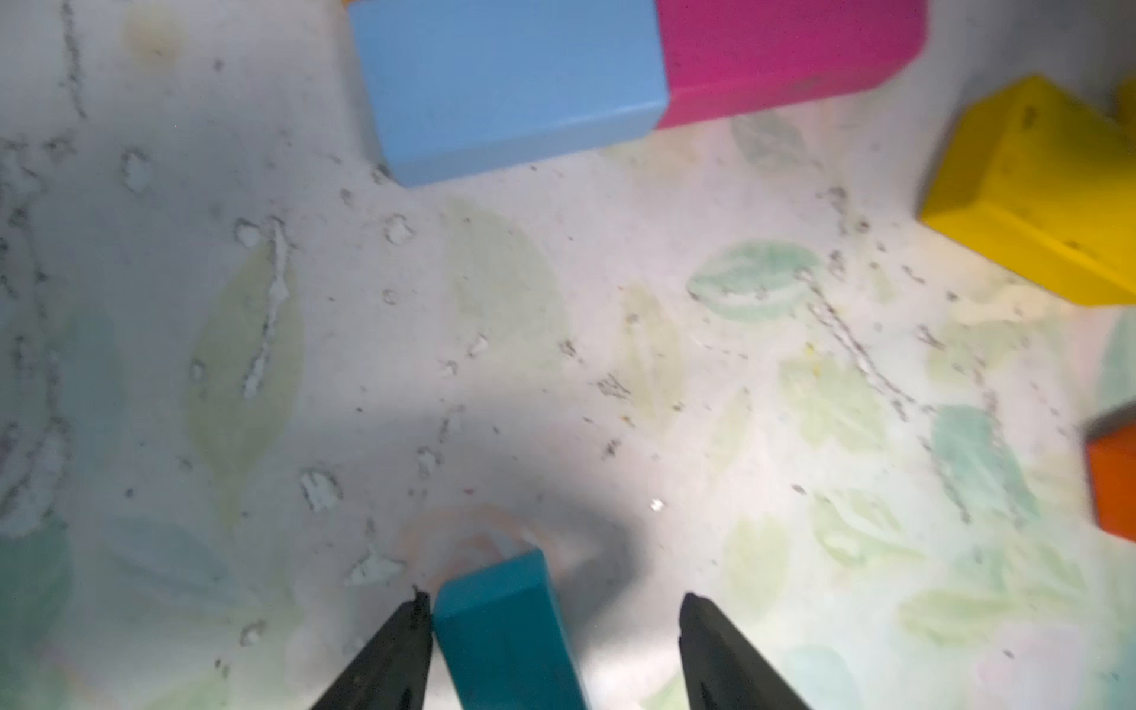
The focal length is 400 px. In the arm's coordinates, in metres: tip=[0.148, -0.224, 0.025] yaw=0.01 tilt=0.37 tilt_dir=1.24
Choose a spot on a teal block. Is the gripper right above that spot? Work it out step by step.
Teal block: at (505, 638)
Spot straight below the gripper: (559, 595)
Offset right in the image ≈ -0.013 m
Offset up in the image ≈ -0.005 m
Image right, in the arm's axes = (cos(yaw), sin(yaw)) = (cos(0.01), sin(0.01)) = (1.000, 0.010)
Image up, in the arm's axes = (-sin(yaw), cos(yaw)) = (-0.010, 1.000)
Move = offset right × image right + offset up × image up = -0.013 × (1.000, 0.010) + (-0.005) × (-0.010, 1.000) = (-0.013, -0.005) m
New position = tip + move = (0.148, -0.224) + (-0.013, -0.005) = (0.135, -0.229) m
Distance to move = √((-0.013)² + (-0.005)²) = 0.014 m
Lined up (within 0.02 m)? 0.014 < 0.02, so yes
